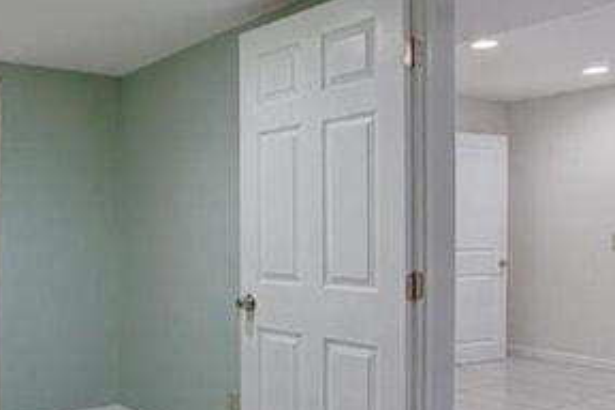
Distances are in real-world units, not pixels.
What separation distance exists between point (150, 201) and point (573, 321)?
171 inches

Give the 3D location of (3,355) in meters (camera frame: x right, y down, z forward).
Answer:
(-1.79, 0.89, 3.60)

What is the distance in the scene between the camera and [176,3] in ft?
9.42

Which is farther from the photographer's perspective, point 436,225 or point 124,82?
point 124,82

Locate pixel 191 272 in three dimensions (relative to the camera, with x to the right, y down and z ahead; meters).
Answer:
(-0.64, 0.37, 3.51)

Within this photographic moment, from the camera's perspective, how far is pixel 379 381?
243 cm

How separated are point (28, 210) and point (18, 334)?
749 millimetres

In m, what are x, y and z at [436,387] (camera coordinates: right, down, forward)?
(0.44, 0.65, 2.47)

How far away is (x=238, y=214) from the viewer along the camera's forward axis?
323 centimetres

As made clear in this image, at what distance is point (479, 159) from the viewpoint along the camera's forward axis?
6.50 m

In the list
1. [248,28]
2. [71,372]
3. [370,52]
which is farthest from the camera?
[71,372]

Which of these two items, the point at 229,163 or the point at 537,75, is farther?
the point at 537,75

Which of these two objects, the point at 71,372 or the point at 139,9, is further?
the point at 71,372

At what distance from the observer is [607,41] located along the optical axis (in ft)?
15.7

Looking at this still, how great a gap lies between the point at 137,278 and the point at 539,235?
4241 mm

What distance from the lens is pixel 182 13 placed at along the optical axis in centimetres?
302

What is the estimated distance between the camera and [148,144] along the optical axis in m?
3.88

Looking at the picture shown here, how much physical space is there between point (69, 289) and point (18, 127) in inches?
41.3

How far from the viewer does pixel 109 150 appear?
4.13 metres

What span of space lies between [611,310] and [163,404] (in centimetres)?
425

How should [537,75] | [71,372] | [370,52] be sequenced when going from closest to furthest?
[370,52] → [71,372] → [537,75]

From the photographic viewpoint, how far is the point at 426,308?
2.44m

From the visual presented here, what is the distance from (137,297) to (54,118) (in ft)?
4.04
